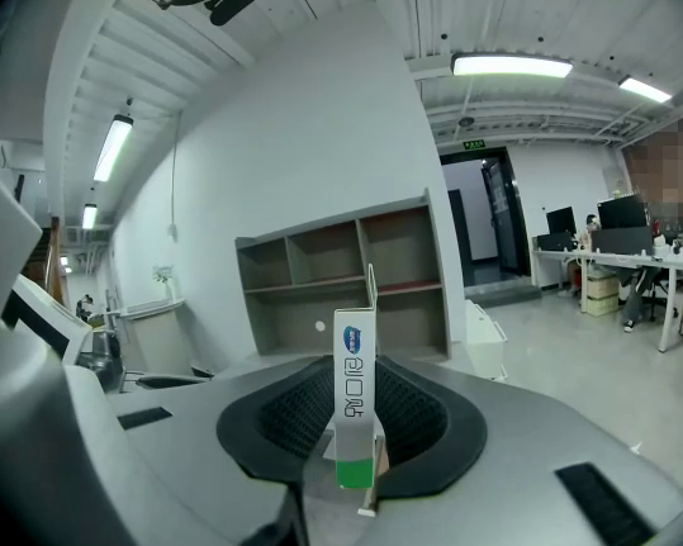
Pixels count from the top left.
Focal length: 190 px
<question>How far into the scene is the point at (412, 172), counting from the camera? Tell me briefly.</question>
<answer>Looking through the camera, the point at (412, 172) is about 0.68 m away.</answer>
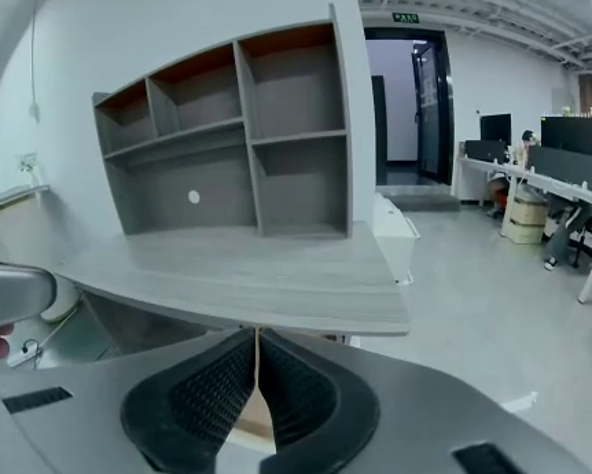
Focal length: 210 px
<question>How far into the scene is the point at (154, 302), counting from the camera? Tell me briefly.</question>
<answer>Looking through the camera, the point at (154, 302) is about 0.35 m away.</answer>
